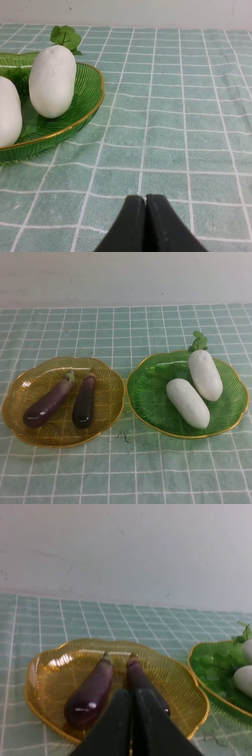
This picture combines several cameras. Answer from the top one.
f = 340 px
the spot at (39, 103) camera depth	415 mm
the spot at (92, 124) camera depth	425 mm
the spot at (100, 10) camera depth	743 mm
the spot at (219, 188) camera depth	329 mm
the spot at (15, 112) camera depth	380 mm
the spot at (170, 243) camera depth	83 mm
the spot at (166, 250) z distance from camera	79 mm
